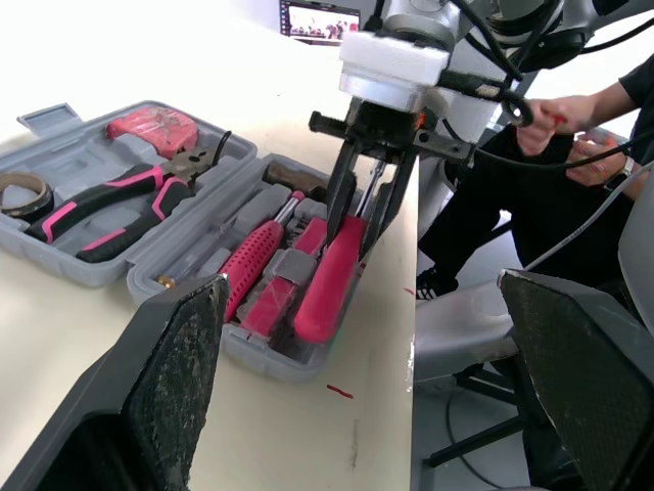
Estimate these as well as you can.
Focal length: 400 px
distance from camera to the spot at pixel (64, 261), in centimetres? 21 centimetres
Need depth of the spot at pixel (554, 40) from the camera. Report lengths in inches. 12 inches
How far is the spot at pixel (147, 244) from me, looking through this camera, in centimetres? 23 centimetres
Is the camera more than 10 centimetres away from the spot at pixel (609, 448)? no
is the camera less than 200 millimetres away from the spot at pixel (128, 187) no
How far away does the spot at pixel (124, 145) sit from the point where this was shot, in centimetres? 30 centimetres
